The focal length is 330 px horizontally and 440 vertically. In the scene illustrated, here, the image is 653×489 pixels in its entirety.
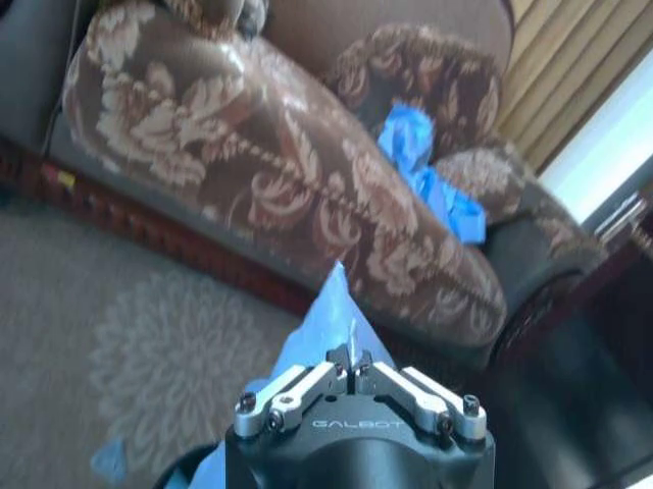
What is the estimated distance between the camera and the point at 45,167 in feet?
2.214

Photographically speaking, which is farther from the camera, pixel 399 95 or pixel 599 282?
pixel 399 95

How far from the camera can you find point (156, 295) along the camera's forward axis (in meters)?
0.860

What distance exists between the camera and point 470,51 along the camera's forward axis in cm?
142.5

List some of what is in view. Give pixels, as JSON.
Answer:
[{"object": "film", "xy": [324, 324]}]

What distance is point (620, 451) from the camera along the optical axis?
1.697ft

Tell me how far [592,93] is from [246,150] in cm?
316.2

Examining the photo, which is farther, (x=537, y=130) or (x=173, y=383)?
(x=537, y=130)

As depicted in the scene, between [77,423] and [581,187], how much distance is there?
2787mm

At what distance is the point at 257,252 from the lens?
0.896m

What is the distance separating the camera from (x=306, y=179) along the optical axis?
735 millimetres

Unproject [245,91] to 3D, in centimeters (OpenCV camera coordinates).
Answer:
(-17.7, -24.2, 68.2)

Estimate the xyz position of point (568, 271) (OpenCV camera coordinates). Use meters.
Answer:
(0.860, 0.065, 1.193)

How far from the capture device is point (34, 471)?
55.1cm

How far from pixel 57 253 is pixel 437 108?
1356 mm

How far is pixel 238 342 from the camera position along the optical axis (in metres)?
0.946

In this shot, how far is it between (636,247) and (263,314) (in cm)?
90.5

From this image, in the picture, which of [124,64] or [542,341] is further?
[542,341]
